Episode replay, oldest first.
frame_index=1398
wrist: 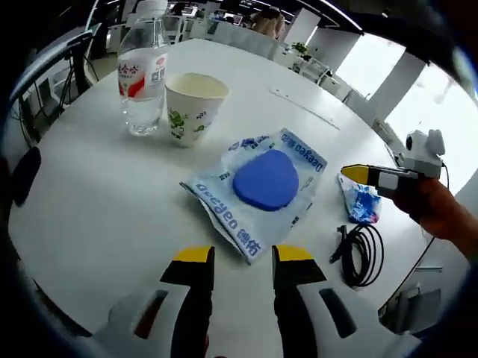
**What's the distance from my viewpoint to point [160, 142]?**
Approx. 7.2 inches.

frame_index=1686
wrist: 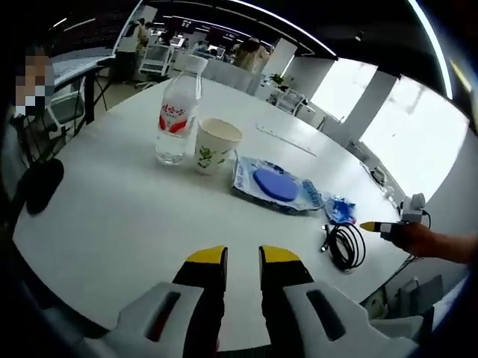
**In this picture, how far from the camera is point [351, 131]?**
Approx. 100.1 inches.

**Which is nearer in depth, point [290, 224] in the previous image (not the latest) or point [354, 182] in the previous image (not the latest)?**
Point [290, 224] in the previous image (not the latest).

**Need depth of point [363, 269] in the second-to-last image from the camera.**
Approx. 7.1 inches.

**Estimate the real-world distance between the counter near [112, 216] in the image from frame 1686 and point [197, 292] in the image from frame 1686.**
Approx. 6.4 inches.

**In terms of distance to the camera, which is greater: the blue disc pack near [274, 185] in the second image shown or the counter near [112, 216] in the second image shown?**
The blue disc pack.

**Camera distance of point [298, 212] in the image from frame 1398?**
Approx. 7.4 inches.

